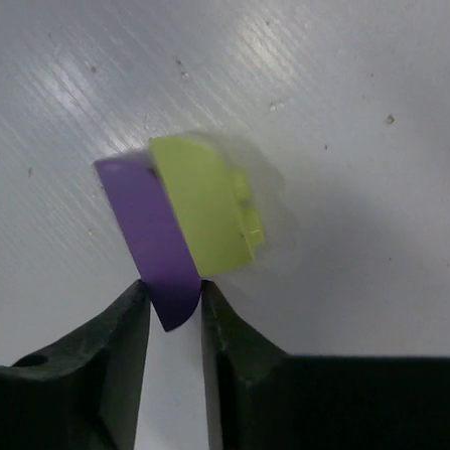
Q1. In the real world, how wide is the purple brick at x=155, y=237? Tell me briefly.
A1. 2.2 centimetres

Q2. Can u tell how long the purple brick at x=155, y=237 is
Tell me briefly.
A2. Probably 7.2 centimetres.

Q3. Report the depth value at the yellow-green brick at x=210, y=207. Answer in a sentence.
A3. Its depth is about 14.7 centimetres.

